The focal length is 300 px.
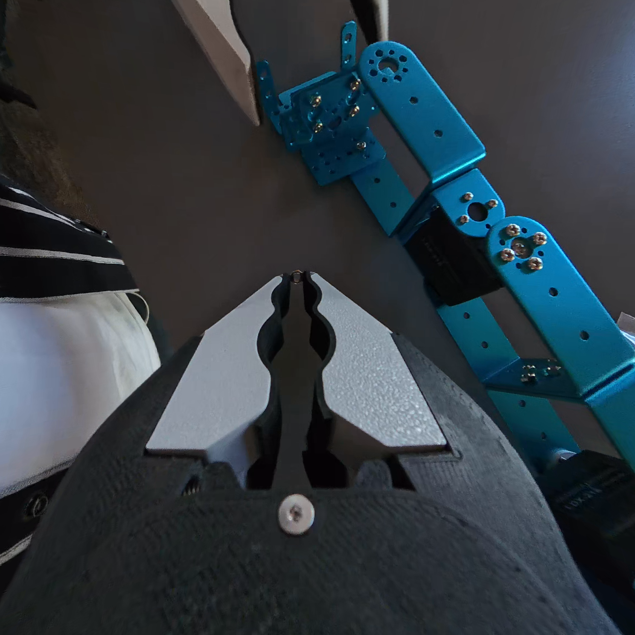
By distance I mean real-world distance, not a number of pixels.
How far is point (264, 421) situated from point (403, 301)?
13.0 centimetres

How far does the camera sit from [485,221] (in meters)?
0.120

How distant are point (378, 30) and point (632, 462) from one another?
7.78 inches

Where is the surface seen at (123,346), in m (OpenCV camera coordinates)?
(-0.156, 0.023, 0.236)

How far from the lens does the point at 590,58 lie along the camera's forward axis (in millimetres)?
185

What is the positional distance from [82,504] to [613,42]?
1.069 feet

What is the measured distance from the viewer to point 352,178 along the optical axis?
17.1cm

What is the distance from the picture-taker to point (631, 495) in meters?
0.118

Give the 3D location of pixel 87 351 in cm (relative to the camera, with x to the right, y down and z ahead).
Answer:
(-16.1, 2.3, 20.3)

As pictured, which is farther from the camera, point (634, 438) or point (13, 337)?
point (13, 337)

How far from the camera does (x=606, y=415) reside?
0.107 metres

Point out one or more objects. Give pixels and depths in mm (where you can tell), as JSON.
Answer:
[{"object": "tiny metal screw", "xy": [296, 276]}, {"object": "bracket", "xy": [331, 125], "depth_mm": 159}]

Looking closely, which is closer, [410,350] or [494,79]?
[410,350]

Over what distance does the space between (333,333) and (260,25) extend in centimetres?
19.7

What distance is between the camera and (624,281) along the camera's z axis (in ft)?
0.622

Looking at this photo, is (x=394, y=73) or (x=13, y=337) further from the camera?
(x=13, y=337)

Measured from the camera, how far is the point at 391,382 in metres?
0.081

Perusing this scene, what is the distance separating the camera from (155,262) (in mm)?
169
